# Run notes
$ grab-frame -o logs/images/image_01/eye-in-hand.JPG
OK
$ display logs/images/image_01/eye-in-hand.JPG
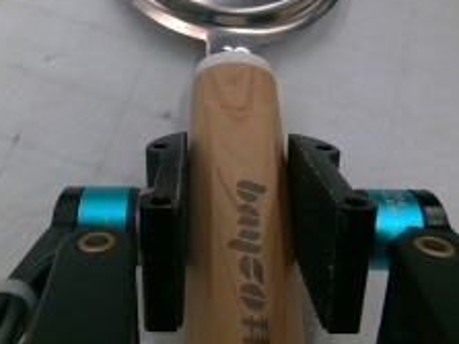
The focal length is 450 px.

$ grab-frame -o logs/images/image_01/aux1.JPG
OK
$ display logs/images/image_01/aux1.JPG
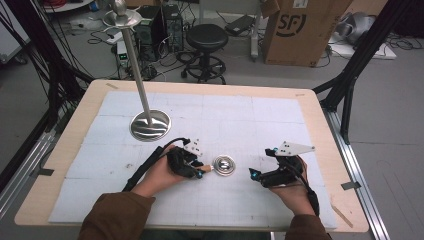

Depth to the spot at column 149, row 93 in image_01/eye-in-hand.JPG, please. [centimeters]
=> 12.3
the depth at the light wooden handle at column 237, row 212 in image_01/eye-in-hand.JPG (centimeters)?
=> 8.2
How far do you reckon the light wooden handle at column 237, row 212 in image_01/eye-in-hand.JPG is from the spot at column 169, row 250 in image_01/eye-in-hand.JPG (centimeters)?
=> 1.6
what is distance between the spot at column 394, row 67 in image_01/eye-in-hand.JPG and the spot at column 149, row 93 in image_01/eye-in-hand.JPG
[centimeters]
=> 7.3
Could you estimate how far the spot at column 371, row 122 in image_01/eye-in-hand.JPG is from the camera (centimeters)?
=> 12.9
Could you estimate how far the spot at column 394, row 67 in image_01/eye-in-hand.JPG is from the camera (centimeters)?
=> 13.5
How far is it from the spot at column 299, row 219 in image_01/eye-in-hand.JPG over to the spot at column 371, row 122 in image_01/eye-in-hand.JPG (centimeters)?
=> 5.5
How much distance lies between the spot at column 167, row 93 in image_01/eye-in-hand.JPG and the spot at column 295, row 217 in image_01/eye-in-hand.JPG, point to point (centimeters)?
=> 5.6
